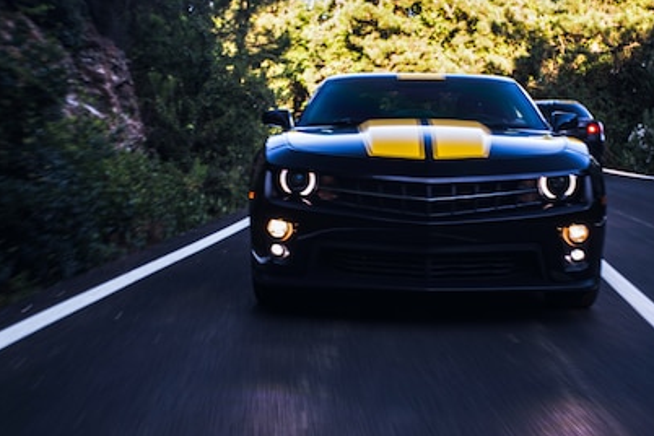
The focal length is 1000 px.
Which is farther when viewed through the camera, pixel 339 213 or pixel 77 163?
pixel 77 163

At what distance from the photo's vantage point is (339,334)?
17.4 feet

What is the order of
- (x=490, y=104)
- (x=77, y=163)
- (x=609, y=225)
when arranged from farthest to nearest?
(x=609, y=225), (x=77, y=163), (x=490, y=104)

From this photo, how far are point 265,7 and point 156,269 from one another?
11622mm

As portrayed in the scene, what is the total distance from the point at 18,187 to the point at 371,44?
1743 inches

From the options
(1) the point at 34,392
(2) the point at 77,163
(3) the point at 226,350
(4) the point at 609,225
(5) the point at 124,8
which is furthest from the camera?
(5) the point at 124,8

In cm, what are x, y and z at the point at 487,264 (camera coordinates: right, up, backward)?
(87, -25, -542)

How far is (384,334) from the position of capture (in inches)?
208

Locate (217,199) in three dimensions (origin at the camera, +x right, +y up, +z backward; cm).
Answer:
(-153, 26, -1400)

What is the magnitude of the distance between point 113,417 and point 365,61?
4807 centimetres

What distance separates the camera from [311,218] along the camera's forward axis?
549 centimetres

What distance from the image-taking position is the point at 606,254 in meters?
8.60

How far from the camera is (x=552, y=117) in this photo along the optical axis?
7348 millimetres

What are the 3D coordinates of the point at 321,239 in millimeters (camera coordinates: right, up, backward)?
(-30, -119, -5455)

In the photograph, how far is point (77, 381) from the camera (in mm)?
4372

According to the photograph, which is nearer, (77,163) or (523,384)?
(523,384)

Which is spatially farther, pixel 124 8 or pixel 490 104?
pixel 124 8

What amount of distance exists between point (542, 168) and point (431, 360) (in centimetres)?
146

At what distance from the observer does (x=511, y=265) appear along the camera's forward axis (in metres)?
5.46

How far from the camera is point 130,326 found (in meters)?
5.51

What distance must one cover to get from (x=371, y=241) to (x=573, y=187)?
1.23 m

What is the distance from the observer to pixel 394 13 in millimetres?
50862

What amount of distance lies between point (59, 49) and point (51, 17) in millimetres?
4200
